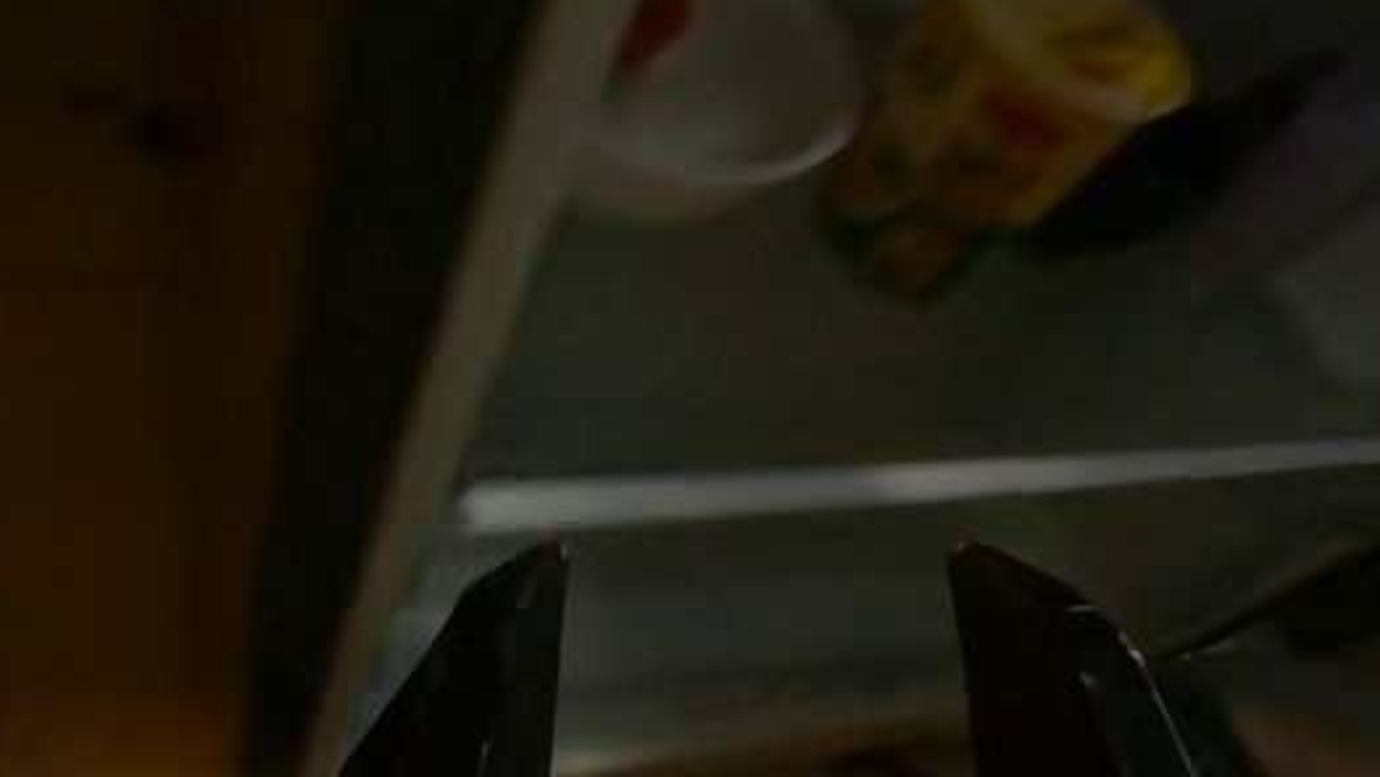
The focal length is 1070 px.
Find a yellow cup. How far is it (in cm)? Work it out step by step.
Pixel: (1033, 59)
Opposite edges: (914, 20), (1058, 201)
Size in pixels = √((1058 − 914)² + (201 − 20)²) = 231 px
Physical size ≈ 7.3 cm
Distance from the camera = focal length × physical size / size in pixels = 1070 × 7.3 / 231 = 33.8 cm
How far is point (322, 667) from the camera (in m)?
0.290
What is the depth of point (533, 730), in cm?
8.9
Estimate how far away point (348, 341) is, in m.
0.190
